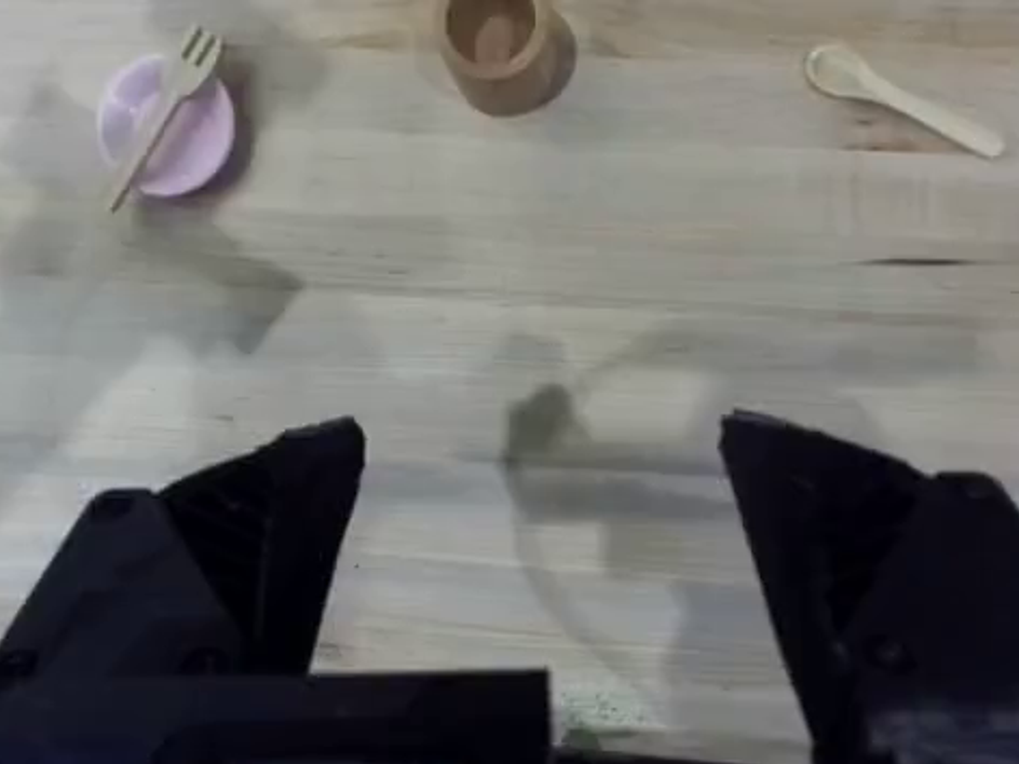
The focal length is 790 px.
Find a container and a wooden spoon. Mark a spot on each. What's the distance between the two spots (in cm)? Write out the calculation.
Container: at (499, 48), depth ~ 41.0 cm
Wooden spoon: at (903, 102), depth ~ 41.3 cm
Offset across the image ~ 21.3 cm
Depth offset = 41.3 - 41.0 = 0.3 cm
Distance = sqrt(offset across the image**2 + depth offset**2) = sqrt(21.3**2 + 0.3**2) = 21.3 cm
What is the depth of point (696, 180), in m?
0.427
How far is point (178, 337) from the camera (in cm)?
44.9
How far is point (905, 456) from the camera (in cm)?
42.3
